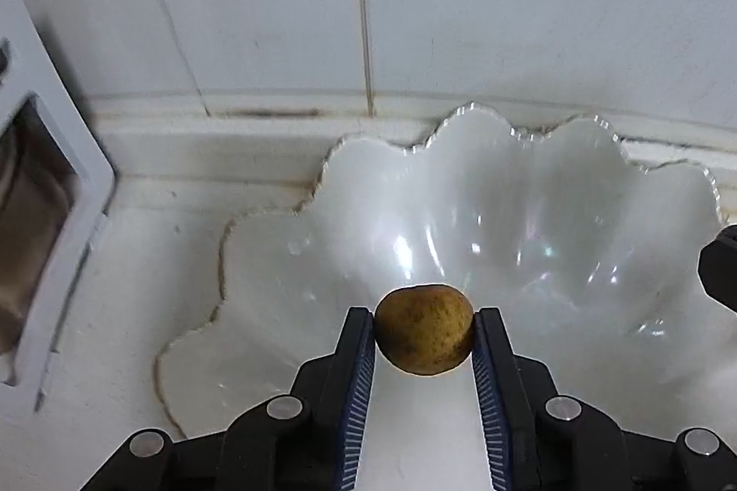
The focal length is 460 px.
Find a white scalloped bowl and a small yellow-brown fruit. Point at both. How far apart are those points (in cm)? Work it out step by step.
White scalloped bowl: pixel (584, 243), depth: about 23.5 cm
Small yellow-brown fruit: pixel (421, 325), depth: about 11.1 cm
Offset across the image: about 8.7 cm
Depth offset = 23.5 - 11.1 = 12.4 cm
Total distance = sqrt(offset across the image^2 + depth offset^2) = sqrt(8.7^2 + 12.4^2) = 15.1 cm
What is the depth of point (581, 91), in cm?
23.5
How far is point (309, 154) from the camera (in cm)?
26.3
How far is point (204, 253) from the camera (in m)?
0.252
